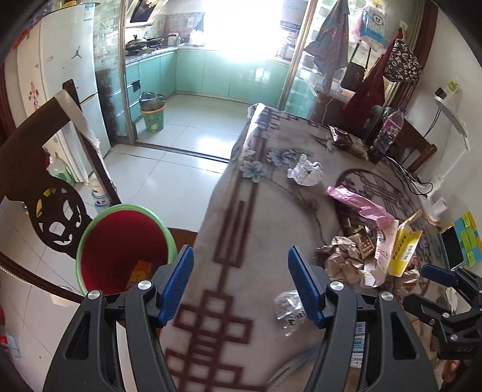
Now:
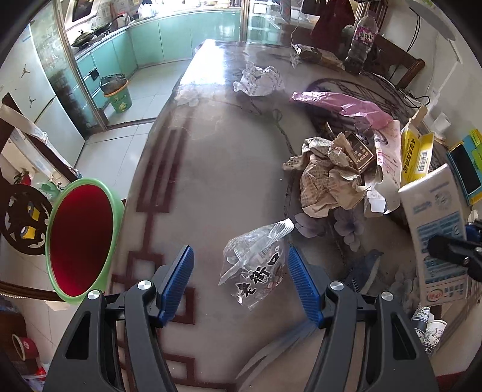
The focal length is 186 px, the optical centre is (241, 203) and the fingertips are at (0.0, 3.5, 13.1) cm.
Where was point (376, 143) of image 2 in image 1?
[377, 241]
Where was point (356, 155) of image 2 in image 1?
[363, 245]
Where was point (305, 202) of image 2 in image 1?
[326, 275]
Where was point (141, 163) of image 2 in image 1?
[216, 222]
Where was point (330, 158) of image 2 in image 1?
[348, 252]
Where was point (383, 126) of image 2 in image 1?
[385, 226]
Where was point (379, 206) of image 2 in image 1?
[370, 282]
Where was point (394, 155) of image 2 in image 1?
[387, 250]
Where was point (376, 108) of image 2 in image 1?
[384, 212]
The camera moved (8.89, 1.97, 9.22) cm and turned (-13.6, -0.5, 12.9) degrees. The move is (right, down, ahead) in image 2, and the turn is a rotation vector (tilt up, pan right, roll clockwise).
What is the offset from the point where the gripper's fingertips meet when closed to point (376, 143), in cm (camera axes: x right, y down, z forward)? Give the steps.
Match in image 1: (377, 241)
Lens distortion: too large to triangulate
Depth ~ 15.9 cm
Right of the camera ~ 15.1 cm
Down from the camera ~ -6.6 cm
Offset = (right, down, depth) - fingertips = (15.1, -6.6, 15.9) - (0.0, 3.5, 13.1) = (15.1, -10.1, 2.8) cm
If I closed now, would that point be between the fingertips? no
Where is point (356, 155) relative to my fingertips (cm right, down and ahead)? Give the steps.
Match in image 1: (363, 245)
Lens distortion: too large to triangulate
Depth ~ 20.1 cm
Right of the camera ~ 14.9 cm
Down from the camera ~ -6.2 cm
Offset = (right, down, depth) - fingertips = (14.9, -6.2, 20.1) - (0.0, 3.5, 13.1) = (14.9, -9.7, 7.0) cm
If I closed now, would that point be between the fingertips? no
